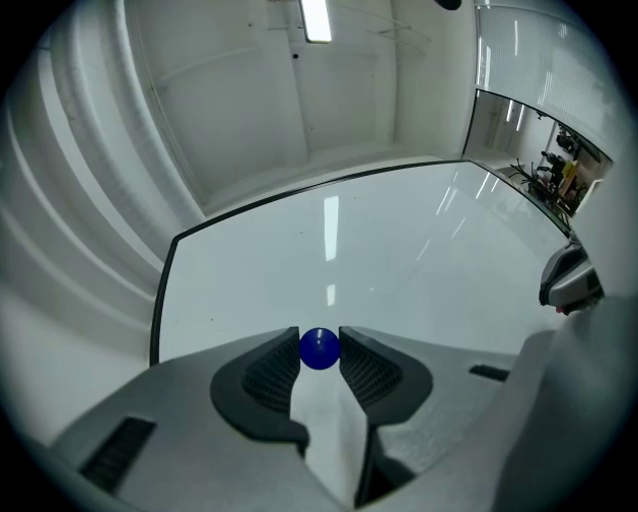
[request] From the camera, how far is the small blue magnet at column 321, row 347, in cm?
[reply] 8.6 centimetres
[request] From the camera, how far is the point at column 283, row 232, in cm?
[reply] 25.1 centimetres
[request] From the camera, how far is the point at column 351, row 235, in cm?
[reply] 23.2 centimetres
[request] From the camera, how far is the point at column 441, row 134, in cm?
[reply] 148.1 centimetres
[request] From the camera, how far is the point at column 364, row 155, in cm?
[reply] 192.0 centimetres
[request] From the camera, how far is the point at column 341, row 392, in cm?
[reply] 11.4 centimetres
